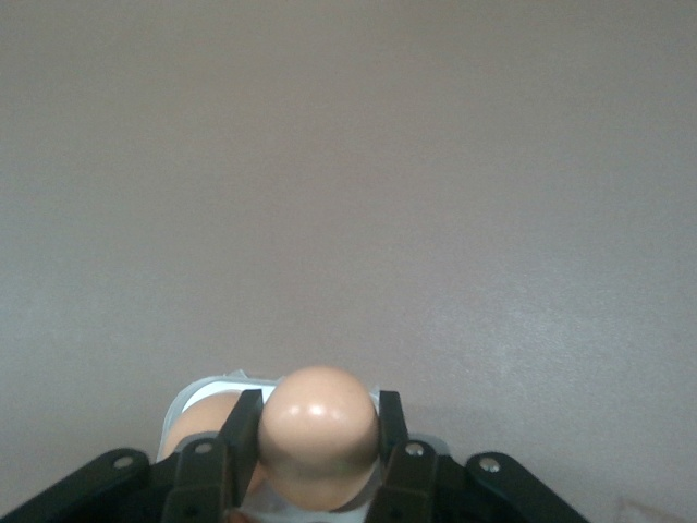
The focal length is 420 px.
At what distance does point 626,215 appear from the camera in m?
0.206

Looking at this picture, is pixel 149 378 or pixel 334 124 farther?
pixel 334 124

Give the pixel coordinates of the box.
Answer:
(202, 396)

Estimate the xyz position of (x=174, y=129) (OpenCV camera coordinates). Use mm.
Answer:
(-122, -93, 289)

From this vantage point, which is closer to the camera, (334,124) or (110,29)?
(334,124)

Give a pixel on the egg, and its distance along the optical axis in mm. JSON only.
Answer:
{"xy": [319, 435], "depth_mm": 137}

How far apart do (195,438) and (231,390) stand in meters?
0.064

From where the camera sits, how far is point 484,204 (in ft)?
0.733

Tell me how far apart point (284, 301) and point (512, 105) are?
17.0 cm

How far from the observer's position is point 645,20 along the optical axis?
239 millimetres

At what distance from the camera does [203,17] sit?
0.322 metres

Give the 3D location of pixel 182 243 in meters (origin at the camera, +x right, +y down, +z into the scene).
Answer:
(-0.103, -0.012, 0.257)

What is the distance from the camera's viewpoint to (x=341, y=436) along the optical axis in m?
0.137

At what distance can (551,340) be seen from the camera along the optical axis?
0.195m

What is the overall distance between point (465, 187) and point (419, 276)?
0.056 meters

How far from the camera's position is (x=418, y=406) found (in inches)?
7.78

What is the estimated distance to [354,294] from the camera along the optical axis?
223mm

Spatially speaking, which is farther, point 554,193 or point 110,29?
point 110,29

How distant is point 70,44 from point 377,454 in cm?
40.0
